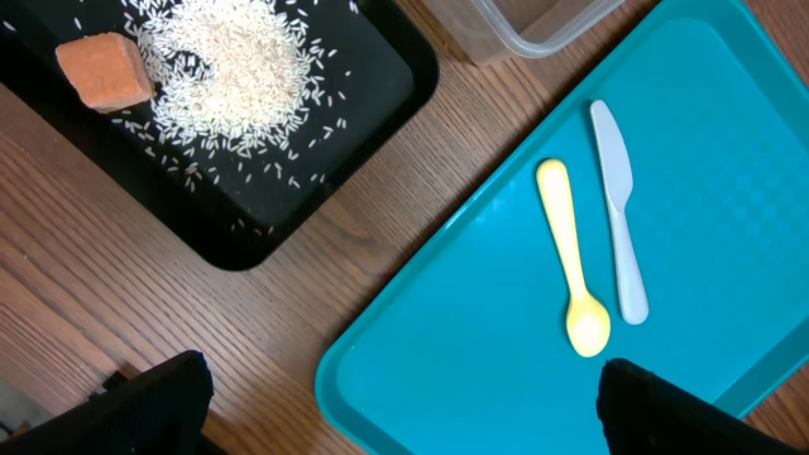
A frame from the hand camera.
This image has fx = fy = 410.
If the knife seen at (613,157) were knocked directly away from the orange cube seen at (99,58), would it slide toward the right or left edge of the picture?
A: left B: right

B: right

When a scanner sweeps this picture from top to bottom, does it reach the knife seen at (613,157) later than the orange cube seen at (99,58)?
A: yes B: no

A: yes

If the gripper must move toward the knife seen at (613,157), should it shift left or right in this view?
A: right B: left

A: right

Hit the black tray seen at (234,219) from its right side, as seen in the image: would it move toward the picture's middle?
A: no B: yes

A: no

